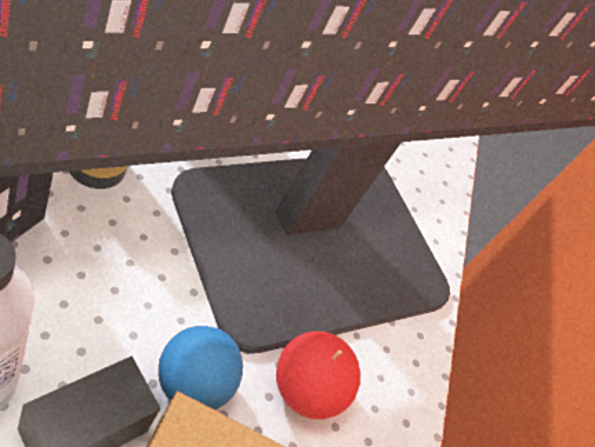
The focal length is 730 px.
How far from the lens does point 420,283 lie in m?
0.631

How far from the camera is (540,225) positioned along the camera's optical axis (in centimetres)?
119.6

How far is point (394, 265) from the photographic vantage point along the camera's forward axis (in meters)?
0.632

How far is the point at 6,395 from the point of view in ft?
1.459

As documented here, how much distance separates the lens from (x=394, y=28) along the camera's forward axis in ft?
1.341

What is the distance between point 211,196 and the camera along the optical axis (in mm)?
602

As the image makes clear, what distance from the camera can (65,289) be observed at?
1.702 ft

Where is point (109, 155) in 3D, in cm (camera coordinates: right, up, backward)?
(-10.7, 3.9, -40.8)

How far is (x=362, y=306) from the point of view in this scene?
594 millimetres

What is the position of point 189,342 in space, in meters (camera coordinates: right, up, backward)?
(-0.069, -0.076, -0.472)

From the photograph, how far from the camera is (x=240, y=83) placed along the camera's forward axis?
399mm
